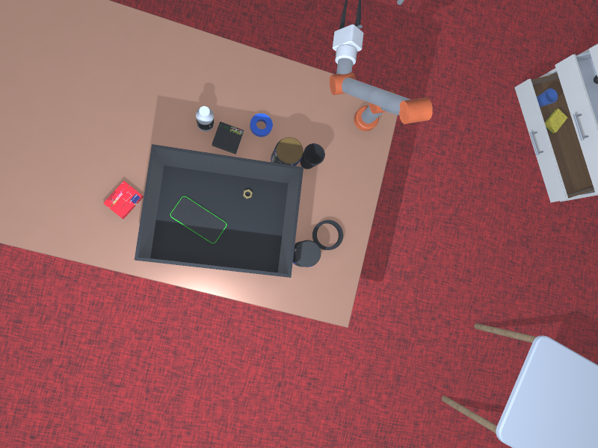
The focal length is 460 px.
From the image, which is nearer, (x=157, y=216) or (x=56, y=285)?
(x=157, y=216)

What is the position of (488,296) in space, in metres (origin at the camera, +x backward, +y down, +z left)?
(-2.260, 0.354, -0.931)

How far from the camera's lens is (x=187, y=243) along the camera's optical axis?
1.389m

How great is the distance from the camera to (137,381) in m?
1.945

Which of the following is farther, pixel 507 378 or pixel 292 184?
pixel 507 378

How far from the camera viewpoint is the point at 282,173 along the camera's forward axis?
132.0 cm

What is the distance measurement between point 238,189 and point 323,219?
28.4 centimetres

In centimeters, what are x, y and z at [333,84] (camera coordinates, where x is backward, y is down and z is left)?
(-136.3, -41.3, -10.1)

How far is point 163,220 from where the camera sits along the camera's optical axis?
1.382 m

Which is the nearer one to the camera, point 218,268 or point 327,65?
point 218,268

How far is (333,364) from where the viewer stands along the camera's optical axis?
209.7 cm

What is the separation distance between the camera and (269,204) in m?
1.442

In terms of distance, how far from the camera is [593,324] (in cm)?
234.9

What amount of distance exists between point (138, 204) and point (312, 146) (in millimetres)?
551

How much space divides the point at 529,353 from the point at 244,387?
1181mm

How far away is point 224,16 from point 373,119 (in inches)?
43.88

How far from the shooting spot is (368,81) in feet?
7.369

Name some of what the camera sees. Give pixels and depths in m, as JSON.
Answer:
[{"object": "cup", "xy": [312, 156], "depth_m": 1.464}, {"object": "bottle", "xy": [205, 119], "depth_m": 1.335}, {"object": "jar", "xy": [306, 254], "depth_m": 1.336}, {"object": "phone", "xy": [198, 219], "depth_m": 1.392}]
